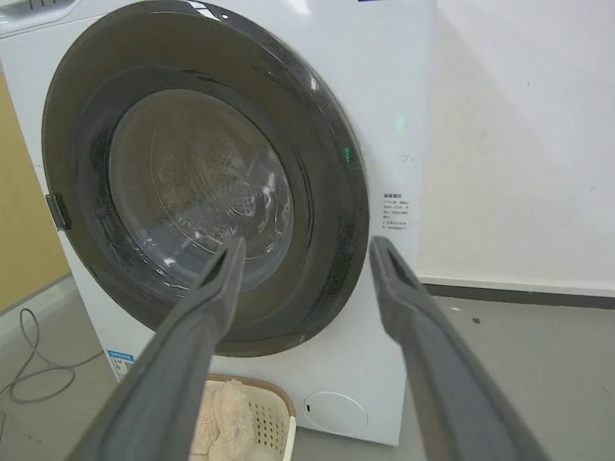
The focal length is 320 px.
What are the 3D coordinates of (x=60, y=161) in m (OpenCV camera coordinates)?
(-0.361, -0.102, 0.442)

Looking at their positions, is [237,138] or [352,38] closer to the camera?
[352,38]

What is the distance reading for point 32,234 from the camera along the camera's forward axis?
0.984m

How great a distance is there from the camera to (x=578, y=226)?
79.6cm

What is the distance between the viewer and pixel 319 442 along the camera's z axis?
1.933 ft

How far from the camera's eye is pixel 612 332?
79.4 cm

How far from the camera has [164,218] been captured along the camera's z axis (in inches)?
20.79

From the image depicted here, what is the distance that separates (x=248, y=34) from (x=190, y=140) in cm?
19.6

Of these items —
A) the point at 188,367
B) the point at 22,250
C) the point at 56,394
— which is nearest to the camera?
the point at 188,367

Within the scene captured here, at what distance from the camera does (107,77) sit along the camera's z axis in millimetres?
371

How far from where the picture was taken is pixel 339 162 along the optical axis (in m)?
0.339

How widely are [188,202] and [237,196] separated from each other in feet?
0.301

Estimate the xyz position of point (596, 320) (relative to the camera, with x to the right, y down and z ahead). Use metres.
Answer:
(0.788, 0.246, 0.839)

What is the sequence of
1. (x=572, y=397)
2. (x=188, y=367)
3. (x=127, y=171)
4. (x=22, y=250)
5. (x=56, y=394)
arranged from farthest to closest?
1. (x=22, y=250)
2. (x=56, y=394)
3. (x=572, y=397)
4. (x=127, y=171)
5. (x=188, y=367)

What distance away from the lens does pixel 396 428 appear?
0.533 m

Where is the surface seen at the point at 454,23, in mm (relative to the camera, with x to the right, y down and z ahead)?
(326, -460, 685)

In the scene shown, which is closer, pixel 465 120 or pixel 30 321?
pixel 465 120

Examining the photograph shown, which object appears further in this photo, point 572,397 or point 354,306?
point 572,397

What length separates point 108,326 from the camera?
0.611 m

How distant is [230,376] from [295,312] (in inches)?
9.02

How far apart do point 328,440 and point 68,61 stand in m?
0.727

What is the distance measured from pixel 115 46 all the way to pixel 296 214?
28.3 centimetres

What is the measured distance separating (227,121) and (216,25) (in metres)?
0.127
